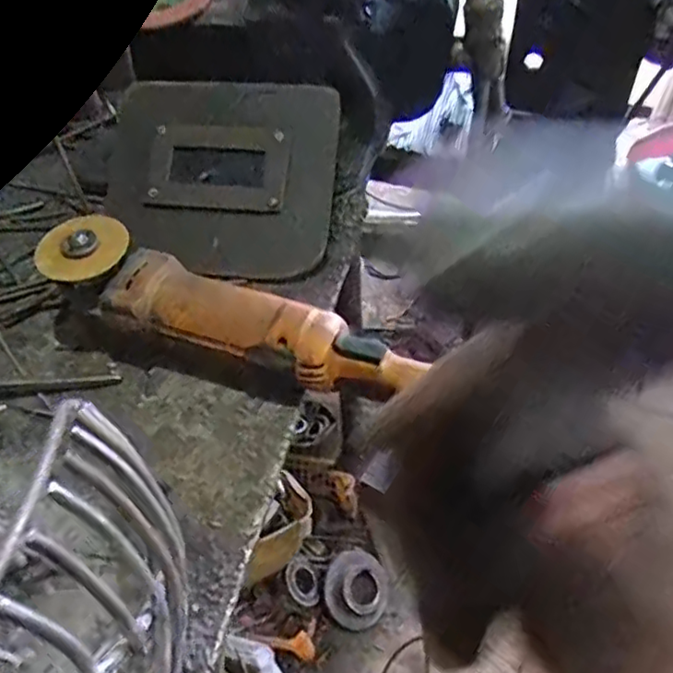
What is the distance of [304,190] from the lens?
1.949 feet

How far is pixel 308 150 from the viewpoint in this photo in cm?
59.3

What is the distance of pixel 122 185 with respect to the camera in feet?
2.060

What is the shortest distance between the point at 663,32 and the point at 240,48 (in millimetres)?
778

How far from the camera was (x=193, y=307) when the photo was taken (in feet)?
1.640

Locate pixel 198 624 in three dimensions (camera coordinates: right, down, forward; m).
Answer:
(-0.086, 0.180, 0.406)

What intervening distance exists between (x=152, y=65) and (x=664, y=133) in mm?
1193

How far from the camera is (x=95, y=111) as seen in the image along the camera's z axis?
75.0cm

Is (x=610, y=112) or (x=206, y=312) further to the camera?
(x=610, y=112)

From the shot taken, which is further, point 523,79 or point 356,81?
point 523,79

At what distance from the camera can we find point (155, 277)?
0.519 meters

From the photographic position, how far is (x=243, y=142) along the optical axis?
598 millimetres

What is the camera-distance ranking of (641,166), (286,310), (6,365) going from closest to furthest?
(286,310) → (6,365) → (641,166)

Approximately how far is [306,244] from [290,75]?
0.561 ft

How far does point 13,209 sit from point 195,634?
48.4 centimetres

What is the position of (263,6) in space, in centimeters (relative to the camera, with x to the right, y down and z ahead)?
(-6.7, -30.0, 59.0)

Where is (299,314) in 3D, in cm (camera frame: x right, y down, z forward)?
(-2.8, -1.6, 48.4)

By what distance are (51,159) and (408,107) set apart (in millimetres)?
394

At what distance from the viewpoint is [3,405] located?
0.526 metres

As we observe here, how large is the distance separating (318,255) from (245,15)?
234mm

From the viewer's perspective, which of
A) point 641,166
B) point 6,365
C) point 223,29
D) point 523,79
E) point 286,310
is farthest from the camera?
point 641,166

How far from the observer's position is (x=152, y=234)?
0.613 metres

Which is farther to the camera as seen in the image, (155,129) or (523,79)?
(523,79)
